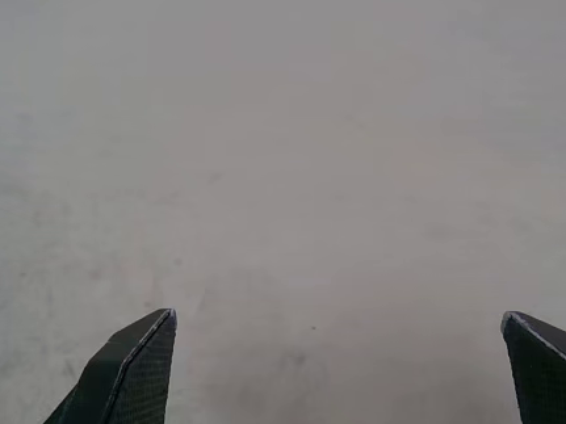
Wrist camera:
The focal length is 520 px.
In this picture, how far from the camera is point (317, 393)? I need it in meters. 0.150
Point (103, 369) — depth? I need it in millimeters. 76
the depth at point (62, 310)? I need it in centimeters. 17.5
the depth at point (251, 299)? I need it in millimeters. 180
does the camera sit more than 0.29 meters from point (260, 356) No
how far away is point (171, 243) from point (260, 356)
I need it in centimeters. 6.4
